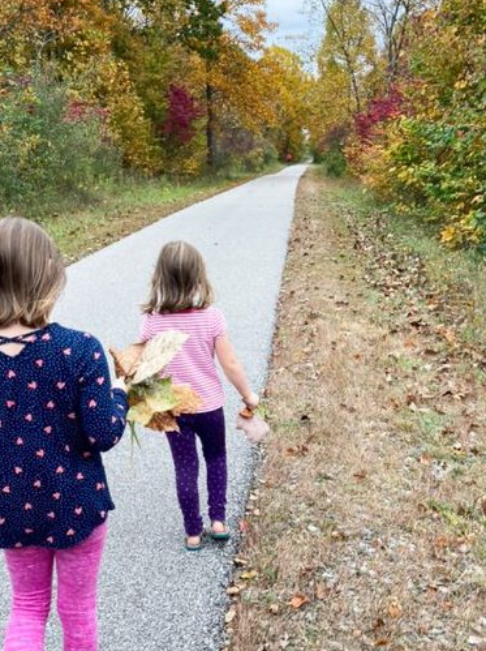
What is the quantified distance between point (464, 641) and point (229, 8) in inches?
1262

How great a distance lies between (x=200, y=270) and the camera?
10.8 feet

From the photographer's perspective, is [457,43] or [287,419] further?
[457,43]

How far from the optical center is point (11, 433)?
2099 millimetres

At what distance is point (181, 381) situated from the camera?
11.1ft

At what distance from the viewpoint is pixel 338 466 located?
4.50 meters

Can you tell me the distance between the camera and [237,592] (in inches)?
128

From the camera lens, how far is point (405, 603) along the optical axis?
318cm

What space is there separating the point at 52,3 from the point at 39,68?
505 centimetres

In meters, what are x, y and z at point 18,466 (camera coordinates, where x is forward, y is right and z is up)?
(2.12, -0.70, -0.44)

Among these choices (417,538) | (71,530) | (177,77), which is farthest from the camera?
(177,77)

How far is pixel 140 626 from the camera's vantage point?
2.98 meters

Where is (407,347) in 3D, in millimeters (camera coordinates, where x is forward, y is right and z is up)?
(6874, 1676, -231)

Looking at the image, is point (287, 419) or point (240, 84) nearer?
point (287, 419)

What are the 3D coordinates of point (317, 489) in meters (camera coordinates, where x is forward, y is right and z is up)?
(4.21, 0.47, -1.04)

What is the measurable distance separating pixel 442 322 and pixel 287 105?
53.8m

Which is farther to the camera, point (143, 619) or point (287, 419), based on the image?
point (287, 419)

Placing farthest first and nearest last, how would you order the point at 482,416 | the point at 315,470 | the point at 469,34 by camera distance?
1. the point at 469,34
2. the point at 482,416
3. the point at 315,470

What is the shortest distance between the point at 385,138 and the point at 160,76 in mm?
13228

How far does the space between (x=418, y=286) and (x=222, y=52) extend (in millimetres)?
25482

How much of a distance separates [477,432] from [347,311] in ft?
10.7

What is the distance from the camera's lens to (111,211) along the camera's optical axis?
55.8ft

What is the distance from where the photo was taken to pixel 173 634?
292 centimetres
